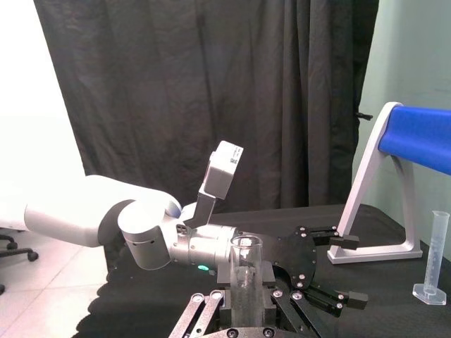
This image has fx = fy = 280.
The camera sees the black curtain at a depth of 1159 millimeters.
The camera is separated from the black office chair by 1881 millimeters.
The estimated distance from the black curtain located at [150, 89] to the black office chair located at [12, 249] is 1618 millimeters.
